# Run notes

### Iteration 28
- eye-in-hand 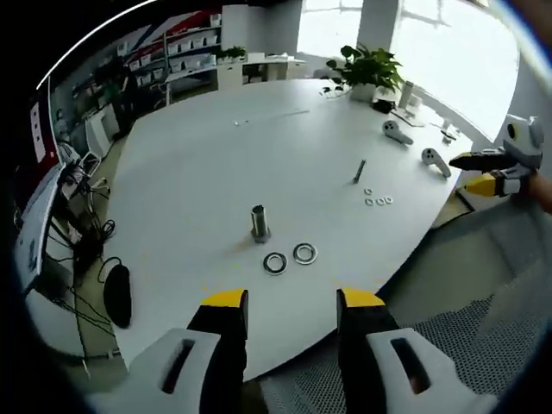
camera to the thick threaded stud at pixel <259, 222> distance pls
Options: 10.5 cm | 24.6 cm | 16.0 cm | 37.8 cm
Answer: 24.6 cm
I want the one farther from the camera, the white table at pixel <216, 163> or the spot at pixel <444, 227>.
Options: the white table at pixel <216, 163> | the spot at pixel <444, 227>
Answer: the white table at pixel <216, 163>
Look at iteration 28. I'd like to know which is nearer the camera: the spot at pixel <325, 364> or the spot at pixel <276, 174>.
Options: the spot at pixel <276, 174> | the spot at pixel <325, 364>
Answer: the spot at pixel <325, 364>
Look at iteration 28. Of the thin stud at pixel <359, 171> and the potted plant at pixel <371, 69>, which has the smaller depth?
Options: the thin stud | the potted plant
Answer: the thin stud

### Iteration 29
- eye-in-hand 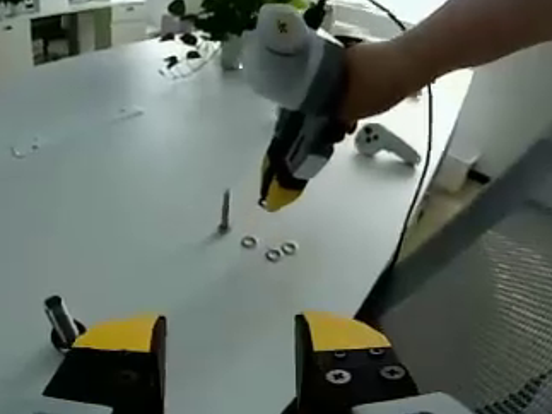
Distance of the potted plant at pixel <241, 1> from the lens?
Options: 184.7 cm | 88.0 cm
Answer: 88.0 cm
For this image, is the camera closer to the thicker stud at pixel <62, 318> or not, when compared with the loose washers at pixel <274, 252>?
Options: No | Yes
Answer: Yes
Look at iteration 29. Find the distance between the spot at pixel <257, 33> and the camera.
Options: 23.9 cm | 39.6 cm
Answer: 23.9 cm
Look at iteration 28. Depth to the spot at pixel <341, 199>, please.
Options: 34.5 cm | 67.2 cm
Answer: 34.5 cm
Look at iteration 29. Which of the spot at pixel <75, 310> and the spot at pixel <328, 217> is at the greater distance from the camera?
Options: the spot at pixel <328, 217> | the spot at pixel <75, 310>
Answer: the spot at pixel <328, 217>
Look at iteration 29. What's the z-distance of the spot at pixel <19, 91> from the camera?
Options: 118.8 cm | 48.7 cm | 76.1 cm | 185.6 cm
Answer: 76.1 cm
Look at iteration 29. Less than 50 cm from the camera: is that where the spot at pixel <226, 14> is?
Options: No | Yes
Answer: No
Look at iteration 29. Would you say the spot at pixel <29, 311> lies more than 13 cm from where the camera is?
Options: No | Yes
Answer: Yes
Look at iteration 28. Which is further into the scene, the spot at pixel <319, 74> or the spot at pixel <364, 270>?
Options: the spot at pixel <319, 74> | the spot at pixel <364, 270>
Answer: the spot at pixel <319, 74>
